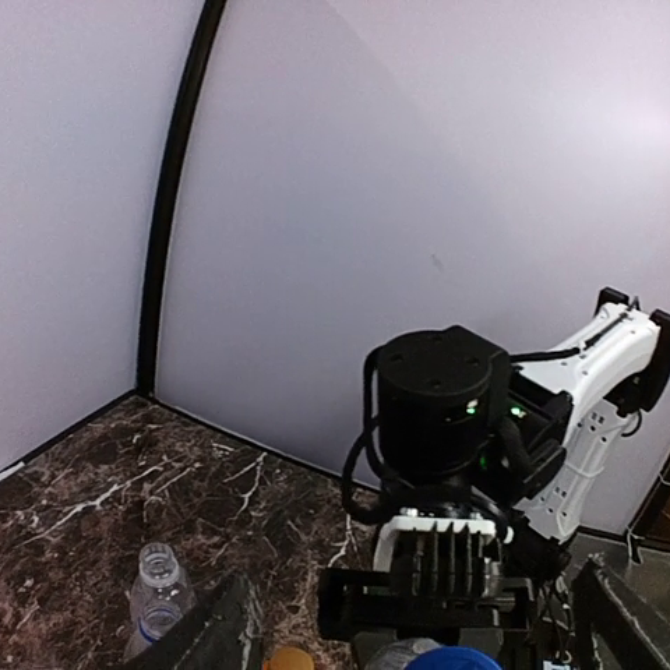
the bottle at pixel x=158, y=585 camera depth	0.294 m
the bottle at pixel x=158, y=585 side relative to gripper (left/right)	left
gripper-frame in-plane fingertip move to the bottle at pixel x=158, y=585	left: 0.192 m; down: 0.203 m
